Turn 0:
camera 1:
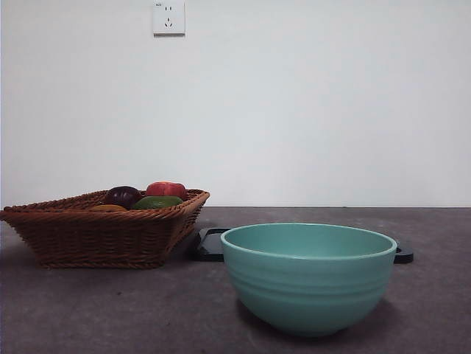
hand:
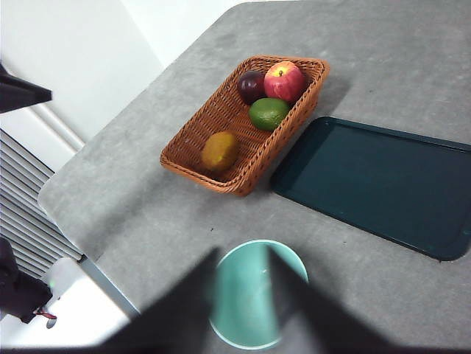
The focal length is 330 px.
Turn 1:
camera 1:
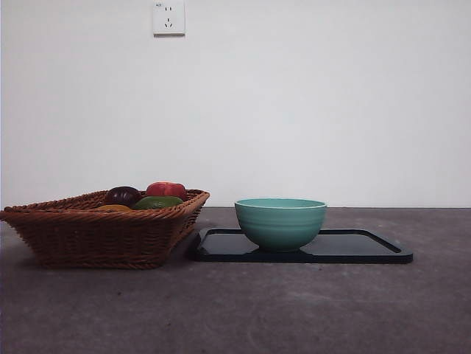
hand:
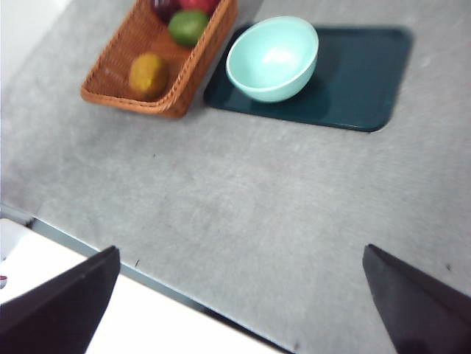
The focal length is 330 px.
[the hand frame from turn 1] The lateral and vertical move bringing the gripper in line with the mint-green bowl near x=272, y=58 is 4 cm right and 6 cm up.
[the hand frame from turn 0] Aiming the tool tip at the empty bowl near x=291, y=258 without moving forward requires 6 cm right and 16 cm down.
